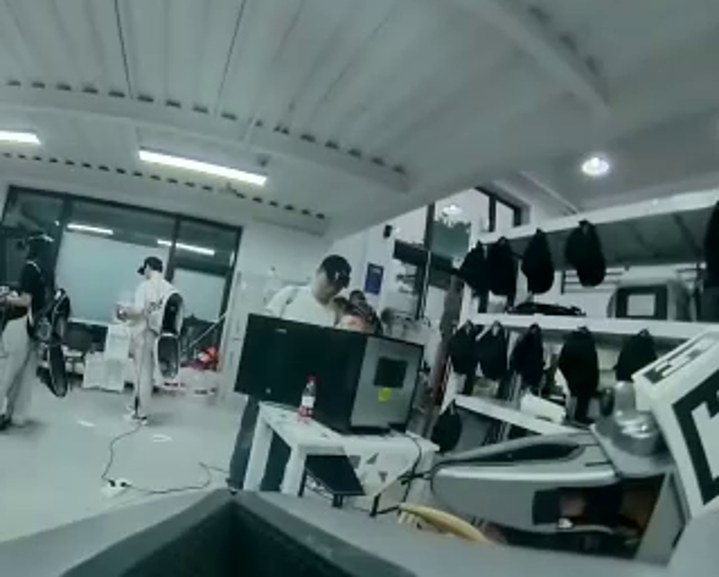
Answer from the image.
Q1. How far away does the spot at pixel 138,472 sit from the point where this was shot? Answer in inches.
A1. It's 68.0in away.

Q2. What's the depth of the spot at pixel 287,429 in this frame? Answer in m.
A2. Depth: 1.444m.

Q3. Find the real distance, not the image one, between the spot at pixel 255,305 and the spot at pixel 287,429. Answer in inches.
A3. 118.5in

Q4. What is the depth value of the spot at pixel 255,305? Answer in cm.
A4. It's roughly 424.9cm from the lens.

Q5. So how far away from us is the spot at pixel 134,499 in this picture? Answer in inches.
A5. Approximately 56.1in.

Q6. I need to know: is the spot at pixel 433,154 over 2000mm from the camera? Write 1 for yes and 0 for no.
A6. 1

